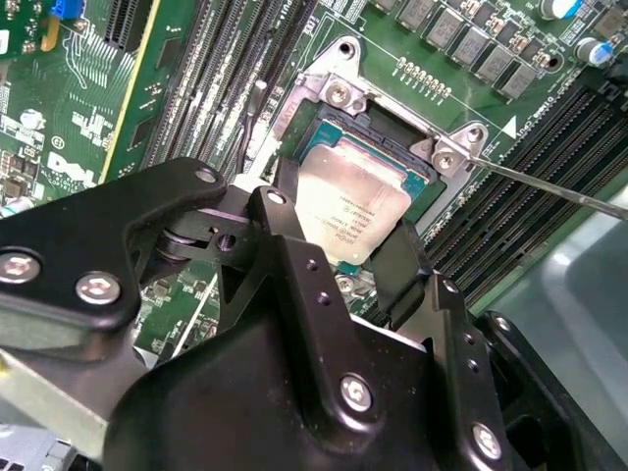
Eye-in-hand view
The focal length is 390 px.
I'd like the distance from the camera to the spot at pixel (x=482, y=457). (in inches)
2.5
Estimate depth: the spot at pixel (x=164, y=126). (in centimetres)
14.6
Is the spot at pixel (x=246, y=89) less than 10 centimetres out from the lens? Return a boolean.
false
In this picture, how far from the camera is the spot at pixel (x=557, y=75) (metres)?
0.132
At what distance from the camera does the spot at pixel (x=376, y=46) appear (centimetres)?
13.1
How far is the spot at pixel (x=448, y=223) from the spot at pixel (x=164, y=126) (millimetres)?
120
